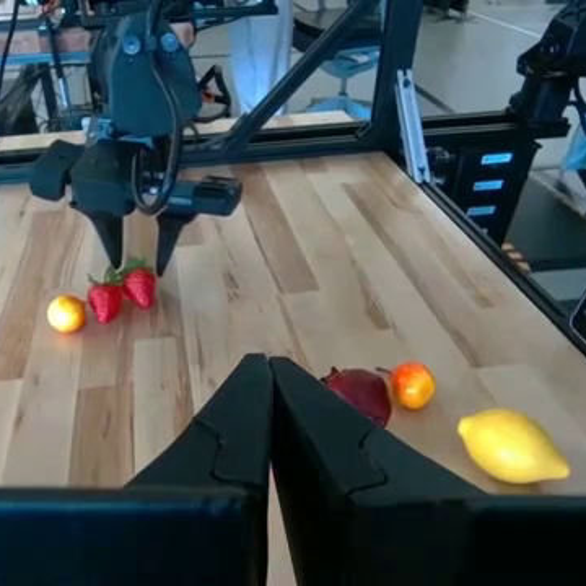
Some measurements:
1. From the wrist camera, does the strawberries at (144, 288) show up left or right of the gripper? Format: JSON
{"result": "left"}
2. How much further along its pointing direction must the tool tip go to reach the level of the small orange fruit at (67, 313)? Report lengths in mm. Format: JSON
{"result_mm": 325}
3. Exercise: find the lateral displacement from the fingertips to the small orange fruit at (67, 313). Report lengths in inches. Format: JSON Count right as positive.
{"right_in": -5.6}
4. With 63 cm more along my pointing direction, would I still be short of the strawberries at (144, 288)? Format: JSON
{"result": false}
